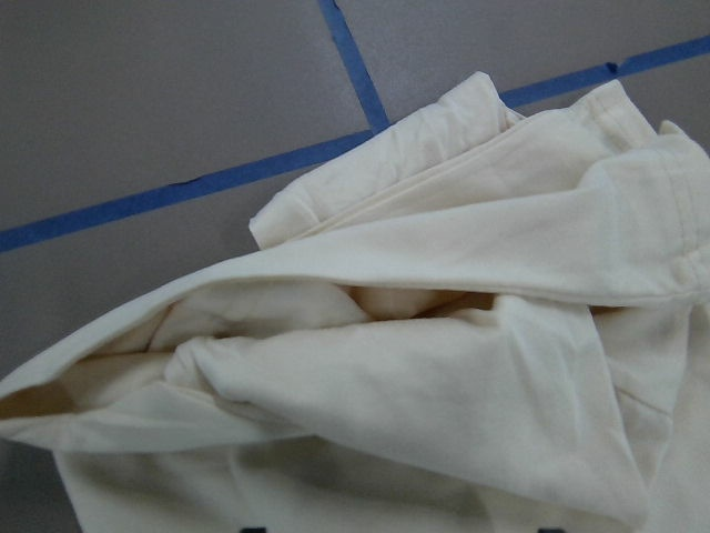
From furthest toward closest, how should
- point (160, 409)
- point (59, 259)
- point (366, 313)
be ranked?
point (59, 259)
point (366, 313)
point (160, 409)

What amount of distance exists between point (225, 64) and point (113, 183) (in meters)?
0.081

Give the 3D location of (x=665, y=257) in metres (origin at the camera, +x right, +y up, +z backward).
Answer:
(0.123, 0.003, -0.204)

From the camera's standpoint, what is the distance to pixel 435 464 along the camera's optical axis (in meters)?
0.171

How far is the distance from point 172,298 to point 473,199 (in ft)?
0.438

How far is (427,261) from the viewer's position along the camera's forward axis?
0.181m

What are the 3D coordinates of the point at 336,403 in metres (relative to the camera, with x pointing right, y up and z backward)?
(-0.006, -0.045, -0.165)

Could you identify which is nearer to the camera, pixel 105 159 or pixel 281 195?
pixel 281 195

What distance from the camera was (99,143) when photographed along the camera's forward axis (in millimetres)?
240

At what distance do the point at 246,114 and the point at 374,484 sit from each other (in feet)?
0.575

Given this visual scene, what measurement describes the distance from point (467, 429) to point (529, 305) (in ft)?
0.156

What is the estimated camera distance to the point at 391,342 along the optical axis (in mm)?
172

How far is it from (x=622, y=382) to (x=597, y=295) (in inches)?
1.42

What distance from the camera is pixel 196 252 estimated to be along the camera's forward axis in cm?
22.6

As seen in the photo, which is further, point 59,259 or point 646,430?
point 59,259

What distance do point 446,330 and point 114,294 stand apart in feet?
0.465

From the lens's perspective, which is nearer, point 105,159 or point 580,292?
point 580,292

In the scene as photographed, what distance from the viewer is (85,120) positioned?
243 millimetres

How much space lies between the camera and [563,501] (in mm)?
174

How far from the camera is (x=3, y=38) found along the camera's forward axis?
25.5 centimetres

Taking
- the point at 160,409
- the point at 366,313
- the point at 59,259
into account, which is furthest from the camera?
the point at 59,259

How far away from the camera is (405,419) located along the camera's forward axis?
0.167 m

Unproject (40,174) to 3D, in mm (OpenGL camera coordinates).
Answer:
(-145, 41, -234)
